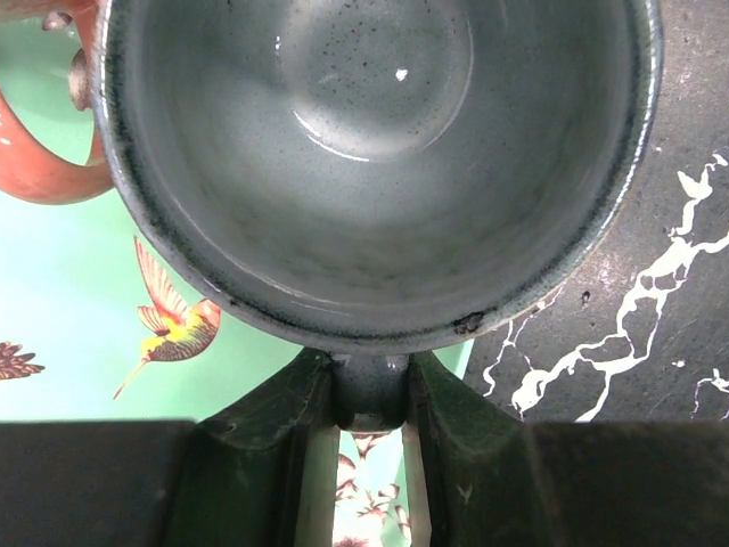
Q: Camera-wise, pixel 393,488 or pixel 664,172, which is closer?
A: pixel 664,172
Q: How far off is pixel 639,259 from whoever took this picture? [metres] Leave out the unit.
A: 0.172
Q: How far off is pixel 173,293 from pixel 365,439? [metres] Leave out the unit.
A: 0.097
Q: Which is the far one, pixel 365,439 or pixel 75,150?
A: pixel 365,439
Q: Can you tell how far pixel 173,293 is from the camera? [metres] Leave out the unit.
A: 0.189
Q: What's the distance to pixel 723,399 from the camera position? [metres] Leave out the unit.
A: 0.190
